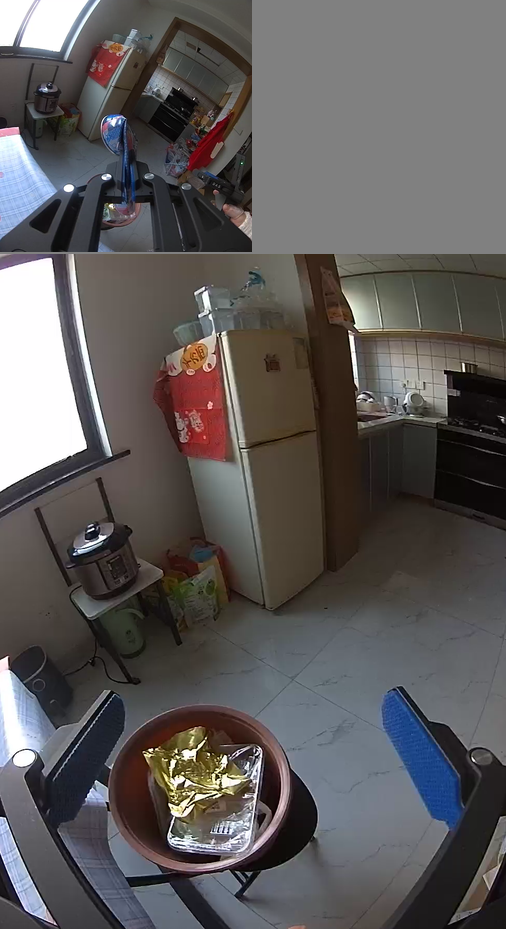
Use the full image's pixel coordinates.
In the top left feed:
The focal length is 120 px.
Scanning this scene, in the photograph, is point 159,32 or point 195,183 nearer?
point 159,32

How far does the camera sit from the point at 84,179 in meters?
1.15

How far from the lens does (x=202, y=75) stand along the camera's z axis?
253.5 cm

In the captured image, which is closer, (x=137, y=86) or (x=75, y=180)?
(x=75, y=180)

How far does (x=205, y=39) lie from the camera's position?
1.22 metres

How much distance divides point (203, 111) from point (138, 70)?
2.54 metres

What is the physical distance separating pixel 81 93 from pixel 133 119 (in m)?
1.87

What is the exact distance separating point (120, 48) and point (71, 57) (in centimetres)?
62.0

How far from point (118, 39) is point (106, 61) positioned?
1.105ft

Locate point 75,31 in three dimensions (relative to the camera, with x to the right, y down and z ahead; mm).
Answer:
(-648, -1202, 1050)

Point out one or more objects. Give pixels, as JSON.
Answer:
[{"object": "blue-red wrapper", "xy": [116, 134]}]

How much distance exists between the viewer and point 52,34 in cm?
88.3

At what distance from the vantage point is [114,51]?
1.22 m

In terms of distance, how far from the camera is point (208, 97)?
265.1cm

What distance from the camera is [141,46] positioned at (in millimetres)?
1268

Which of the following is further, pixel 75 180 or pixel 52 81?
pixel 52 81

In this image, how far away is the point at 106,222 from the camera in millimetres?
318

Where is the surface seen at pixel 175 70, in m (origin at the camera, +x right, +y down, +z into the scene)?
(1.369, -1.547, 2.856)
